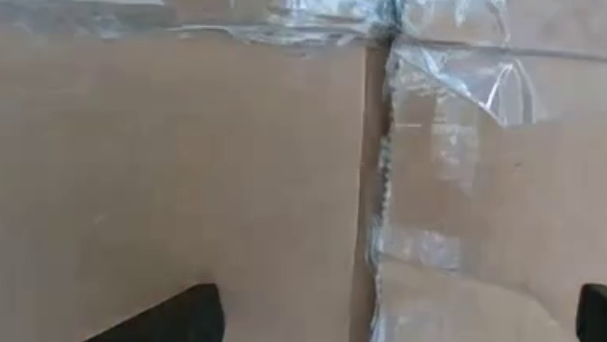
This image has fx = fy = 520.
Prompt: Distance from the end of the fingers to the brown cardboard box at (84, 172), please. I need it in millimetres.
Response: Roughly 68 millimeters.

